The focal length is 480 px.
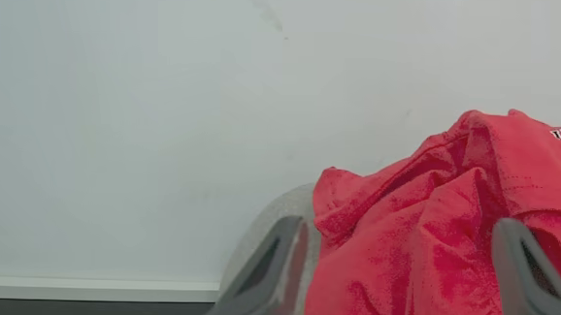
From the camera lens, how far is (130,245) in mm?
625

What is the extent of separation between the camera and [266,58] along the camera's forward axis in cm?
50.1

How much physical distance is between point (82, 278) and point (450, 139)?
0.545 meters

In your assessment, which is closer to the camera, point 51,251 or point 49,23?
point 49,23

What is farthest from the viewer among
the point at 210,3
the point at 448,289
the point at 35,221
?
the point at 35,221

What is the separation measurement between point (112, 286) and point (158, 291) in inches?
2.15

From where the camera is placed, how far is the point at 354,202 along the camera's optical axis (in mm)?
284

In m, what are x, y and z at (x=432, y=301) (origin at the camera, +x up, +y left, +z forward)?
(-0.060, -0.062, 0.185)

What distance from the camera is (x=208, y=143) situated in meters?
0.551

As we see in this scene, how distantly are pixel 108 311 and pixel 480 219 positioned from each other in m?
0.591

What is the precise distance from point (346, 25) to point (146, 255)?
37.2cm

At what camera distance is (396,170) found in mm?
277

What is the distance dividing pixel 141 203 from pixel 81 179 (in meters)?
0.064

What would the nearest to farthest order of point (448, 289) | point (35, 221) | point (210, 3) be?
point (448, 289)
point (210, 3)
point (35, 221)

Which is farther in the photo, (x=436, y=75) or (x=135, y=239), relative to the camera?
(x=135, y=239)

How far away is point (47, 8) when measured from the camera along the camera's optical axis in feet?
1.605

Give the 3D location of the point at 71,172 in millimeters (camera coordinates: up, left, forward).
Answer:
(-18, 217, 574)

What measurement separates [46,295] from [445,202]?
590 mm

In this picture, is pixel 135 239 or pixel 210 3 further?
pixel 135 239

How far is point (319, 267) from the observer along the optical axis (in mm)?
251

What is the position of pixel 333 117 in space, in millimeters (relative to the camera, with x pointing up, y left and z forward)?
(44, -58, 528)

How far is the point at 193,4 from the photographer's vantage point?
1.574 ft

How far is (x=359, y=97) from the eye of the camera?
0.515 meters
